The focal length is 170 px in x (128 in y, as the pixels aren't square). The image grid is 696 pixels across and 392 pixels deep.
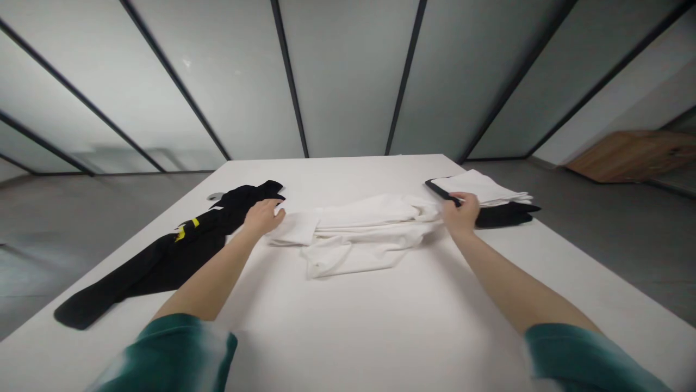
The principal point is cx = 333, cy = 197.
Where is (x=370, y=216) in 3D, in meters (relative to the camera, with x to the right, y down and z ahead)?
(0.110, 0.076, 0.501)

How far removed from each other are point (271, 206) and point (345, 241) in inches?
8.87

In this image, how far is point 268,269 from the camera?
1.319ft

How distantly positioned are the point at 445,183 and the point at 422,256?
37.3cm

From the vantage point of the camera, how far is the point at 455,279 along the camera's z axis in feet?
1.201

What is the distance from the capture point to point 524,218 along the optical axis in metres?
0.495

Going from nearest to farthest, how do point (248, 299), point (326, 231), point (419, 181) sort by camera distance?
point (248, 299), point (326, 231), point (419, 181)

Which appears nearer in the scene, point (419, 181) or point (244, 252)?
point (244, 252)

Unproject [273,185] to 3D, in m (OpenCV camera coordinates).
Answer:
(-0.249, -0.066, 0.703)

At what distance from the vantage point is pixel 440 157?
2.988 ft

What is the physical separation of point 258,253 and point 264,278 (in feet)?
0.291

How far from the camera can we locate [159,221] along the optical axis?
57.2cm

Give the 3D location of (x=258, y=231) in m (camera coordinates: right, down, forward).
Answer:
(-0.169, 0.102, 0.383)

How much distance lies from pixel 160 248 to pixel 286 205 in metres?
0.372

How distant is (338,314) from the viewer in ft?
1.047

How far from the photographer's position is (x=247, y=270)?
1.323ft

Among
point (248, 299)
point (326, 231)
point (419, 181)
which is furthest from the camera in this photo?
point (419, 181)

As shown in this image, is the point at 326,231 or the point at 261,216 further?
the point at 326,231

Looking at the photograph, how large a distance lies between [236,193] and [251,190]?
57mm

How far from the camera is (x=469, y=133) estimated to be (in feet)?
6.374

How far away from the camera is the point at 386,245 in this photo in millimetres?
421

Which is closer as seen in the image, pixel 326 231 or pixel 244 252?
pixel 244 252

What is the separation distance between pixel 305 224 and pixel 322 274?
0.176 m
